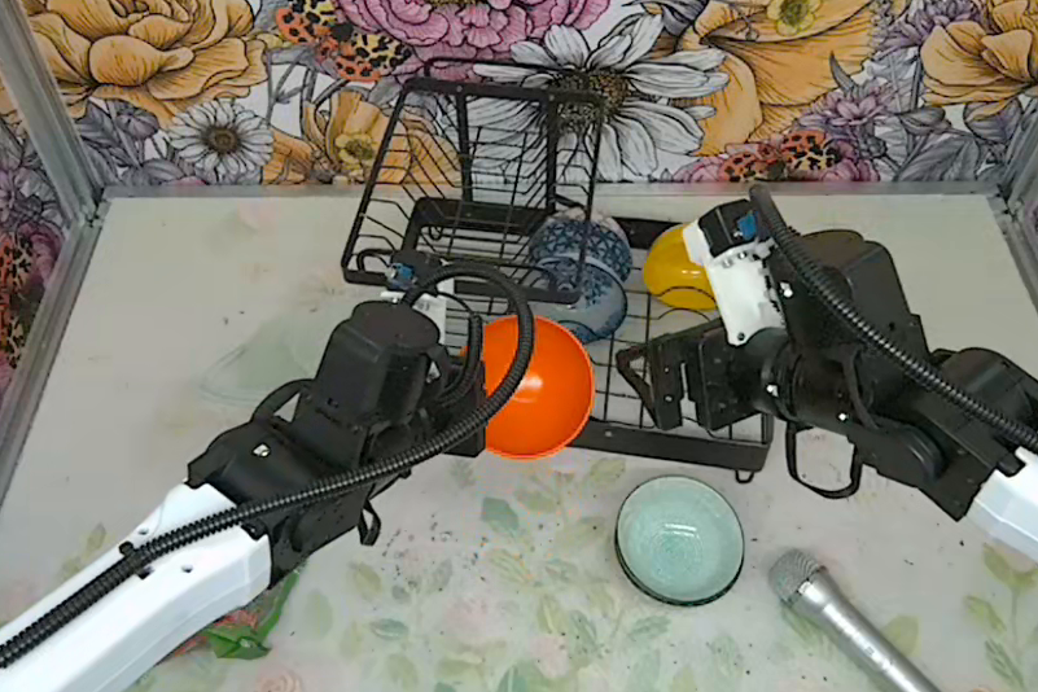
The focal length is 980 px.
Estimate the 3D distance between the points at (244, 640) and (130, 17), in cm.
67.5
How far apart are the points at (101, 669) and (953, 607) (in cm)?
74.6
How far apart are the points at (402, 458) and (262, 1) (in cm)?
63.6
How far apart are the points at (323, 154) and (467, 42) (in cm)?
25.1
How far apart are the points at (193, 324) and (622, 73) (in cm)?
57.0
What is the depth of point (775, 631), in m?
0.89
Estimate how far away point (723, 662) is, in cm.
87.0
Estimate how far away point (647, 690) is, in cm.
85.2
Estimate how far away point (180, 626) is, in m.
0.51
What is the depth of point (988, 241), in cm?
122.0
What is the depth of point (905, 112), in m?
1.19
